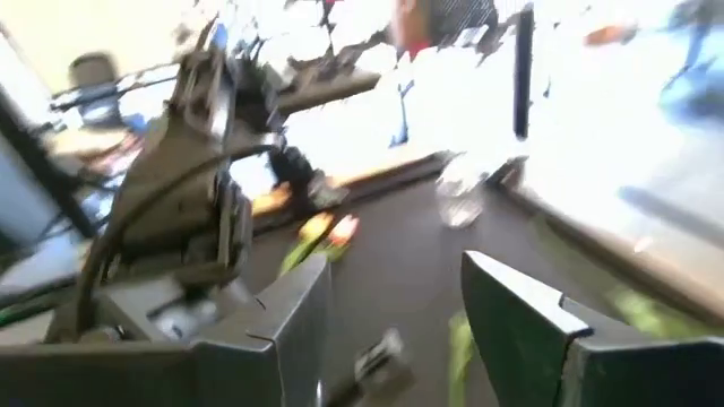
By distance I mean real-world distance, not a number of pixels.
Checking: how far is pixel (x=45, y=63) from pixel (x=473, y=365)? 3.28 m.
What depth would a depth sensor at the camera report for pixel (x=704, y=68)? 3.02 m.
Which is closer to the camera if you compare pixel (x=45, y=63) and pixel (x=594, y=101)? Pixel (x=45, y=63).
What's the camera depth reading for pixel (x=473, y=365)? 0.43 m.
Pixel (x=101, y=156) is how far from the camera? 2.12 m.
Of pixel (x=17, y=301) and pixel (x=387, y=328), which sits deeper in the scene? Pixel (x=17, y=301).
